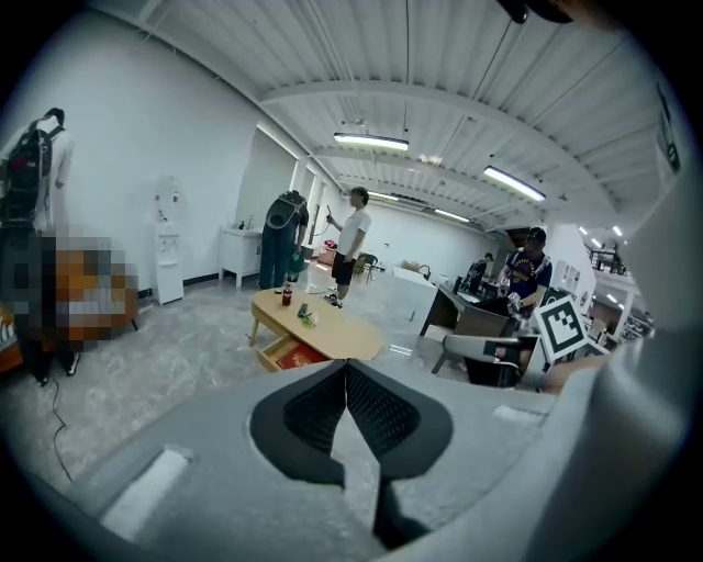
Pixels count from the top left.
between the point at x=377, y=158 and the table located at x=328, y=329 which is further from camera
the point at x=377, y=158

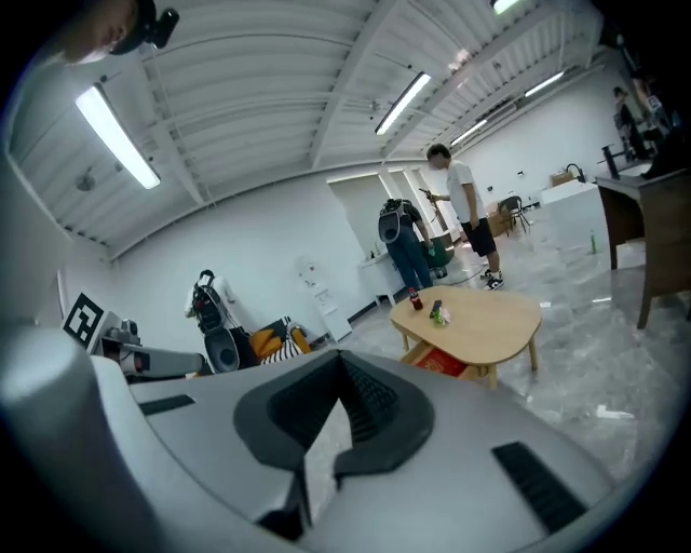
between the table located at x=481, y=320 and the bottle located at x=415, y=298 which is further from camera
the bottle

